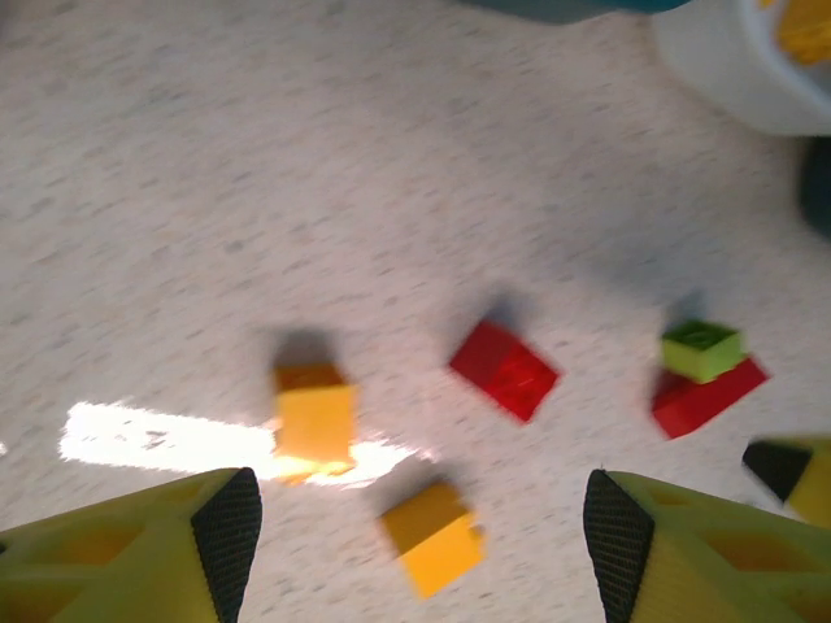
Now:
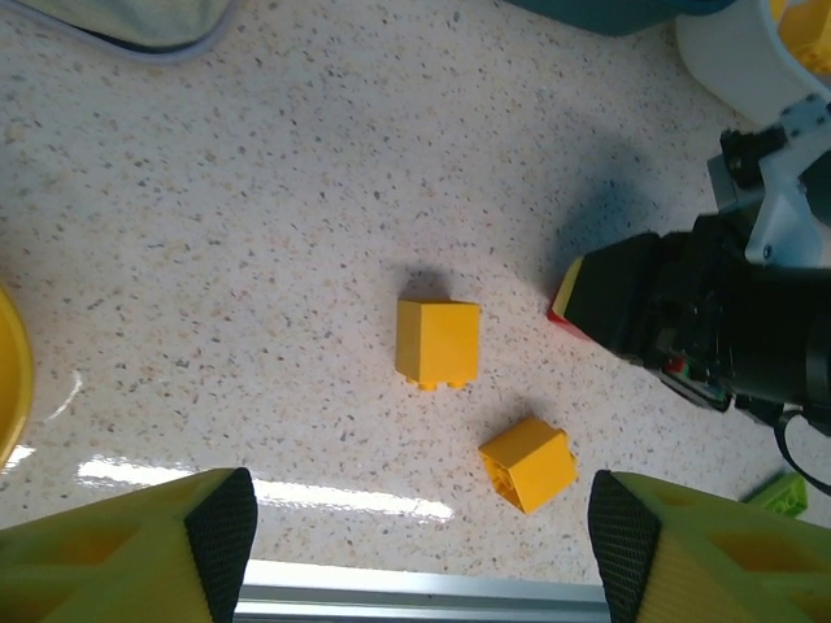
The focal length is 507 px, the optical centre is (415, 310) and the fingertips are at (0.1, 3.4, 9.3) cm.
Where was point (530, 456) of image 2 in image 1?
[430, 538]
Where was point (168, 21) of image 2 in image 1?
out of view
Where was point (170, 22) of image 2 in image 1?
out of view
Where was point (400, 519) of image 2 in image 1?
[285, 597]
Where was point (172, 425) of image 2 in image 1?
out of view
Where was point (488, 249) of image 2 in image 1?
[388, 300]
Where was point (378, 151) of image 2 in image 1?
[233, 194]
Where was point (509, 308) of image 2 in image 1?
[415, 365]
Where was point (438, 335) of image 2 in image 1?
[300, 426]
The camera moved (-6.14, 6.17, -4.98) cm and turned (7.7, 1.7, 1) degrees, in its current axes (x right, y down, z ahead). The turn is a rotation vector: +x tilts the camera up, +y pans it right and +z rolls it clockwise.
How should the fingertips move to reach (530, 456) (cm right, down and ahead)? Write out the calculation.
Match in image 1: (430, 538)
Lens distortion: small
With the camera's turn undone = (430, 538) rotated by (-7.7, -1.7, -1) degrees = (420, 625)
Disparity in y = 625 - 456 = 169 px
Pixels from centre = 625 - 310 = 315 px
Depth = (focal length * move down - pixels from centre * move ahead) / disparity = (507 * 6.17 - 315 * (-4.98)) / 169 = (3128.19 - (-1568.7)) / 169 = 4696.89 / 169 = 27.8 cm
Right of the camera = (x - centre x) * depth / focal length = (530 - 415) * 27.8 / 507 = 6.3 cm
Down from the camera = (y - centre y) * depth / focal length = (456 - 310) * 27.8 / 507 = 8.0 cm
From the fingertips = (right, down, depth) - fingertips = (6.3, 8.0, 27.8) - (0.1, 3.4, 9.3) = (6.2, 4.6, 18.5) cm
Between the fingers? no
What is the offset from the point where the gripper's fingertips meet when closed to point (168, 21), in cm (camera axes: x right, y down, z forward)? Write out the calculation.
Match in image 1: out of view, so can't triangulate
Depth by eye ≈ 20.1 cm
Right of the camera ≈ -9.9 cm
Down from the camera ≈ -11.6 cm
From the fingertips = (right, down, depth) - fingertips = (-9.9, -11.6, 20.1) - (0.1, 3.4, 9.3) = (-10.0, -15.0, 10.8) cm
Between the fingers? no
